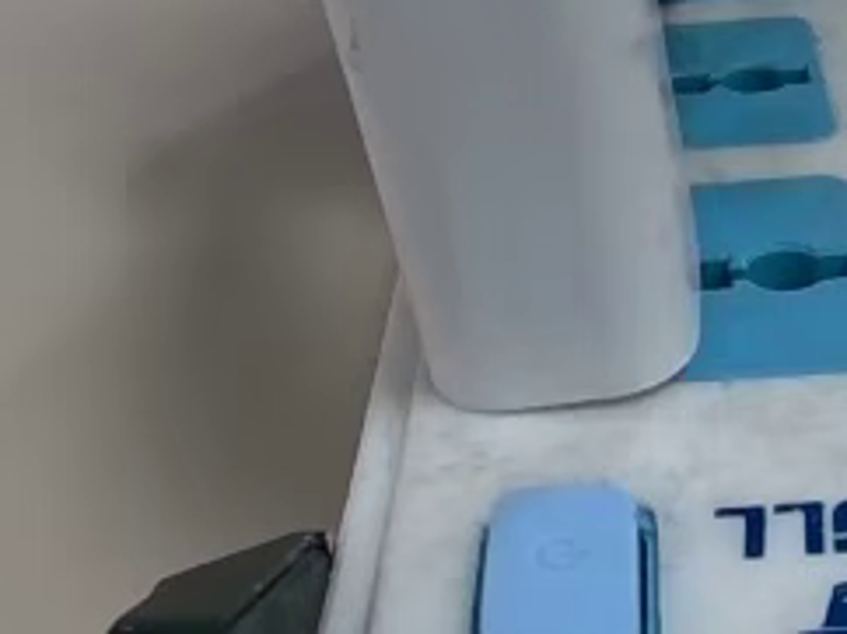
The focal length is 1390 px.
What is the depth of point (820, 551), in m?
0.097
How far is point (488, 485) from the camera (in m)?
0.105
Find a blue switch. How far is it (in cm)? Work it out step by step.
Location: (565, 604)
Endpoints: (477, 595), (649, 595)
Size in the image = 649 - 477 = 172 px
Physical size ≈ 1.1 cm
Distance = focal length · physical size / size in the image = 1390 · 1.1 / 172 = 8.9 cm
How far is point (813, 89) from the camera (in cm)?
14.7
